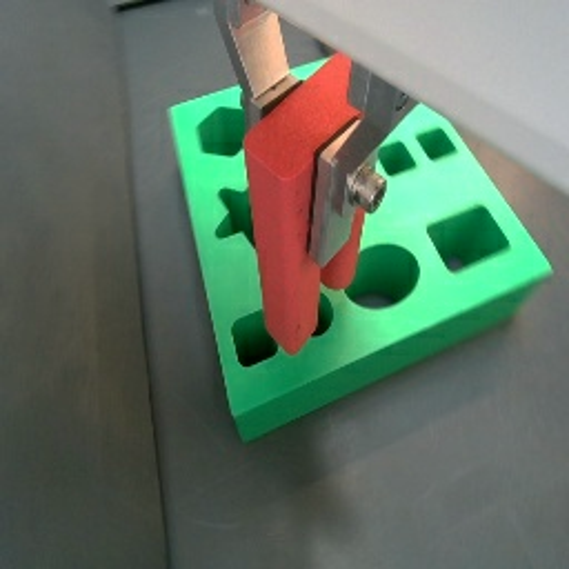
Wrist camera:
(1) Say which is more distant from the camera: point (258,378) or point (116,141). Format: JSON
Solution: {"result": "point (116,141)"}
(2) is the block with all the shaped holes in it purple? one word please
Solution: green
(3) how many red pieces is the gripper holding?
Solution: the gripper is holding one red piece.
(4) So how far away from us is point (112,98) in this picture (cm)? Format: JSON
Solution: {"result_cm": 37.5}
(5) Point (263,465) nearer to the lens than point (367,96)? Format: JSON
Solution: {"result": false}
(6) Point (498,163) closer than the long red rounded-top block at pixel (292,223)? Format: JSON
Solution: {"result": false}
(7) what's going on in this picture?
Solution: a metal gripper is holding a red piece above a green block with differently shaped holes, which sits on a grey surface.
